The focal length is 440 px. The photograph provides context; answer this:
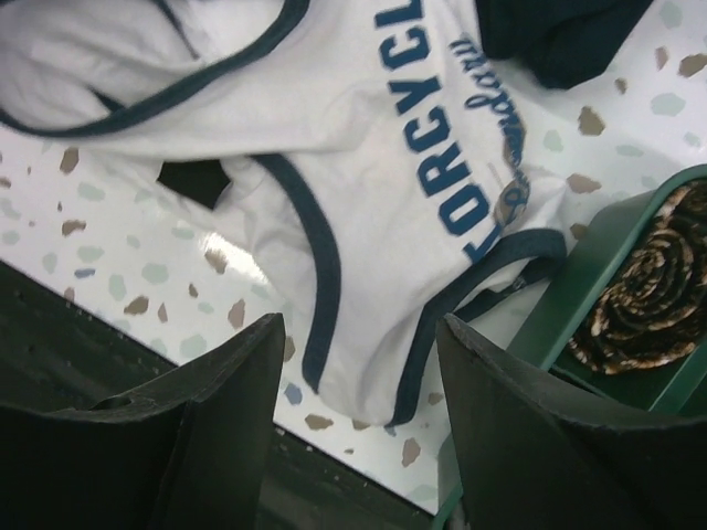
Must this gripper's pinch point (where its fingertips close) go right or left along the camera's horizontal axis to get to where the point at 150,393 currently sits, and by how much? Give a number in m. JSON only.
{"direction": "left", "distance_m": 0.038}

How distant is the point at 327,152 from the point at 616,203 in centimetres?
16.8

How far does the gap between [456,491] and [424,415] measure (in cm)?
8.4

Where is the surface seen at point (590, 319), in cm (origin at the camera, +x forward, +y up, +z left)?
(21.3, -2.4, -11.3)

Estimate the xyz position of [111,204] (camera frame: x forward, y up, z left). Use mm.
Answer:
(304, 47, 178)

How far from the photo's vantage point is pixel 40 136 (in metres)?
0.219

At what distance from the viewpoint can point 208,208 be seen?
0.264 m

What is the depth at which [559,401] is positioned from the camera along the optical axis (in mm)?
74

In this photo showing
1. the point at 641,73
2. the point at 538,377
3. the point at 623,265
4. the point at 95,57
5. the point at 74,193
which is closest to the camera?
the point at 538,377

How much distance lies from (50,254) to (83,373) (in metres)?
0.090

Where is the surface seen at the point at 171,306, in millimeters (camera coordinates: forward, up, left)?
(305, -24, 134)

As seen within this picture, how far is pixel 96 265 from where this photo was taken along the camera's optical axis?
12.15 inches

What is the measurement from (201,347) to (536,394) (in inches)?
10.69

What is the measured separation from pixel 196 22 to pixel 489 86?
16.6 cm

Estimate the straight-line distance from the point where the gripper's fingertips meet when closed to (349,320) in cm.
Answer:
9.8

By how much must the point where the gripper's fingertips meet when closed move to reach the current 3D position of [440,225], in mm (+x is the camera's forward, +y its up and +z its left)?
(82, 42, -43)

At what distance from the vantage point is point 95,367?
0.311 m

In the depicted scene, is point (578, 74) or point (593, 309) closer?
point (593, 309)

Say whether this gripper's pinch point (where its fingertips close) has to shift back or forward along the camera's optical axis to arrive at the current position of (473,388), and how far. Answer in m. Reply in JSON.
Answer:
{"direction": "back", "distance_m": 0.049}

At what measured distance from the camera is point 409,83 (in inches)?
9.02

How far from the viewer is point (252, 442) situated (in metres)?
0.107

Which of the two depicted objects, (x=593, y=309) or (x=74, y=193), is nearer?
(x=593, y=309)

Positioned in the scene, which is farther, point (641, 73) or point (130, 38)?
point (641, 73)

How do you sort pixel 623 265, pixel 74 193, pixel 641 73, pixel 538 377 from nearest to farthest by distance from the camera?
pixel 538 377 → pixel 623 265 → pixel 641 73 → pixel 74 193

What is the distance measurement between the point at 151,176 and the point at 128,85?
0.054m

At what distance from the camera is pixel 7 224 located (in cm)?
31.3

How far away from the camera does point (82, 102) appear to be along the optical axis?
0.230 meters
